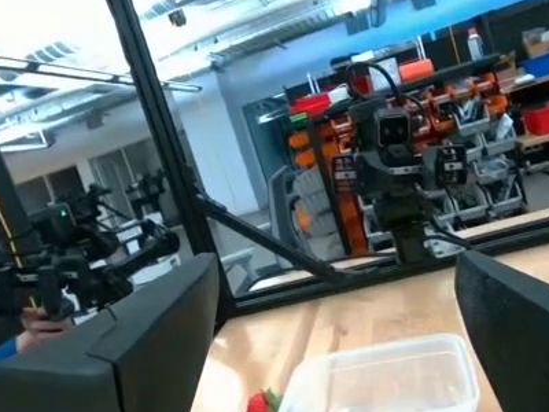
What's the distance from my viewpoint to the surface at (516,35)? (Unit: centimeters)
341.4 centimeters, roughly.
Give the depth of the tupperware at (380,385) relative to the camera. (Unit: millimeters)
It's roughly 465 millimeters from the lens.
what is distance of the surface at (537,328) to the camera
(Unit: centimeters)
7.3 centimeters.
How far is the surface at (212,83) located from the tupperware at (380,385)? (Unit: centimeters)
Looks like 469.1 centimeters.
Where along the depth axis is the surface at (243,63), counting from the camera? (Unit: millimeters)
I'd estimate 4741 millimeters.
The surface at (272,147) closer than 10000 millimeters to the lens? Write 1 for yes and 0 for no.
1
